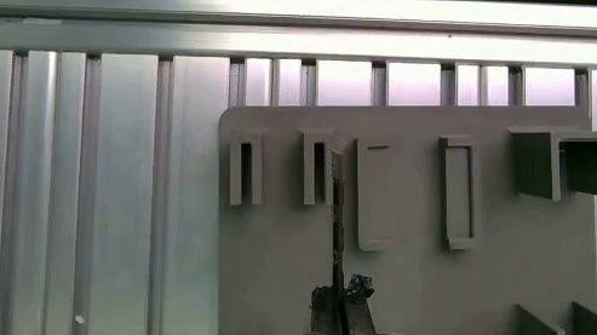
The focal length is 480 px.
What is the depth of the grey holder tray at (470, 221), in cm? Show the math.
Physical size: about 20.7 cm
Edge pixels: (219, 247), (593, 247)
Size in the image = 593 - 219 = 374 px
Distance = focal length * physical size / size in the image = 480 * 20.7 / 374 = 26.6 cm
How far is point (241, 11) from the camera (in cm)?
26.6
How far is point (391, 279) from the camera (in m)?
0.26
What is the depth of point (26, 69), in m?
0.26
